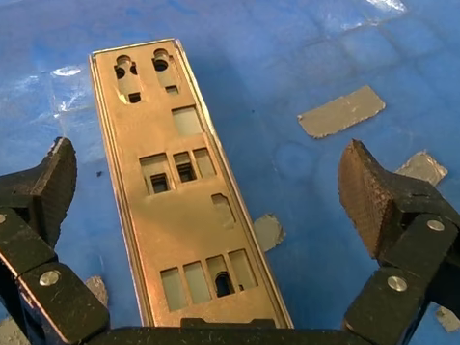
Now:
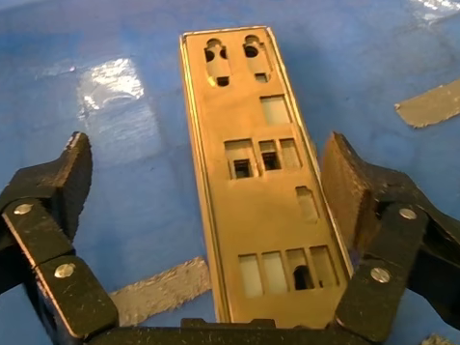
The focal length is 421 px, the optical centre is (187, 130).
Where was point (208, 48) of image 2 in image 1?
[118, 65]
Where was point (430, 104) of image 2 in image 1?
[330, 115]
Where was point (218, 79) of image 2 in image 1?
[129, 96]
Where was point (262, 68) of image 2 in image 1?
[173, 80]
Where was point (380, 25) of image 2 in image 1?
[289, 38]
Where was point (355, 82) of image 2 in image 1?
[261, 95]
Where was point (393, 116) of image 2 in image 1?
[296, 127]
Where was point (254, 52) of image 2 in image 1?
[163, 65]
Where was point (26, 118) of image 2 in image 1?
out of view
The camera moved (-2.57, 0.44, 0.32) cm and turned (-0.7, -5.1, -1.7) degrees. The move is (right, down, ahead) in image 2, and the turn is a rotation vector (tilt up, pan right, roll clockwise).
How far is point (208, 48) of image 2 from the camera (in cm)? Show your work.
Same point in image 1: (118, 65)
Lens distortion: small
With the camera's turn undone = (118, 65) rotated by (0.7, 5.1, 1.7) degrees = (158, 59)
Parallax in x = 158 - 208 = -50 px
Pixels from centre = 158 - 187 = -29 px
Depth = (focal length * move right - pixels from centre * move ahead) / parallax = (421 * (-2.57) - (-29) * 0.32) / (-50) = (-1081.97 - (-9.28)) / (-50) = -1072.69 / (-50) = 21.5 cm
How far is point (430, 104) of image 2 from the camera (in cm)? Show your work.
Same point in image 1: (330, 115)
Lens distortion: small
With the camera's turn undone = (330, 115) rotated by (0.7, 5.1, 1.7) degrees = (374, 114)
Parallax in x = 374 - 430 = -56 px
Pixels from centre = 374 - 187 = 187 px
Depth = (focal length * move right - pixels from centre * move ahead) / parallax = (421 * (-2.57) - 187 * 0.32) / (-56) = (-1081.97 - 59.84) / (-56) = -1141.81 / (-56) = 20.4 cm
